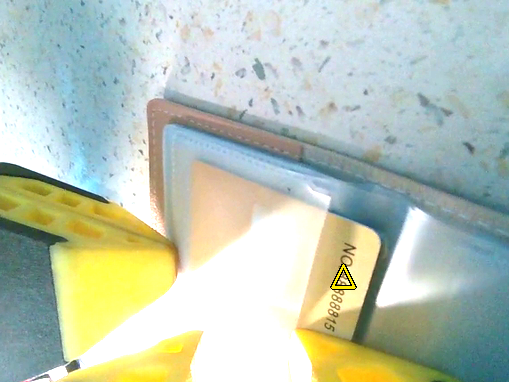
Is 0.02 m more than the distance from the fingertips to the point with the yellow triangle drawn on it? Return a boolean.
false
